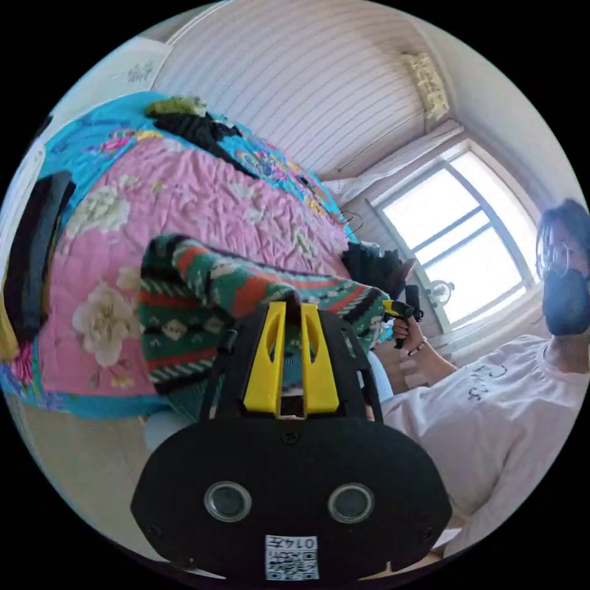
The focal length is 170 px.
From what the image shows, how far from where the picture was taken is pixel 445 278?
1.640m

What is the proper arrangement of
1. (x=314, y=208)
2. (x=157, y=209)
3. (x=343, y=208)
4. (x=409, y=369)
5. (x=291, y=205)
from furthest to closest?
1. (x=343, y=208)
2. (x=409, y=369)
3. (x=314, y=208)
4. (x=291, y=205)
5. (x=157, y=209)

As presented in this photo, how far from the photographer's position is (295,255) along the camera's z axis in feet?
2.262

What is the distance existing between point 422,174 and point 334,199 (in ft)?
4.611

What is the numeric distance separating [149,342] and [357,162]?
9.189 feet

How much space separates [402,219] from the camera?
2000mm

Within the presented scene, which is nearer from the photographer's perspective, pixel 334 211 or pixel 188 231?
pixel 188 231

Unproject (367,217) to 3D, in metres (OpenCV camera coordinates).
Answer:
(0.992, -1.171, 2.158)

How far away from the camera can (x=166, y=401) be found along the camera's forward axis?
221 millimetres

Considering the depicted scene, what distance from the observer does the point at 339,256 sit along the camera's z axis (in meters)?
1.035

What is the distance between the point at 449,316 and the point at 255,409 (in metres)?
2.333

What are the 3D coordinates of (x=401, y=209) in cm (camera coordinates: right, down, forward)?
(147.0, -129.3, 199.5)

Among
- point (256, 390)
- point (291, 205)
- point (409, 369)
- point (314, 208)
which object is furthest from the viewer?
point (409, 369)

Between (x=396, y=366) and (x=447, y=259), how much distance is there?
1466mm

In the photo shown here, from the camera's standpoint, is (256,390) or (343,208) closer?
(256,390)

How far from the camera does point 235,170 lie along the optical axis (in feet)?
2.139

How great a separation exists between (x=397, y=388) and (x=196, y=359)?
218.4 cm

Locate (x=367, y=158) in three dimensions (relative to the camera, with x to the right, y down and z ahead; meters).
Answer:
(0.983, -1.991, 1.802)

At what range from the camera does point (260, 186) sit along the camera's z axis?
72.1cm

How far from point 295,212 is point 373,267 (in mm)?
547

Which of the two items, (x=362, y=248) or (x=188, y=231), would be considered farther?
(x=362, y=248)

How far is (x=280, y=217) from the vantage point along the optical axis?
731 millimetres

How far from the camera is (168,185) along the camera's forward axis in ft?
1.145
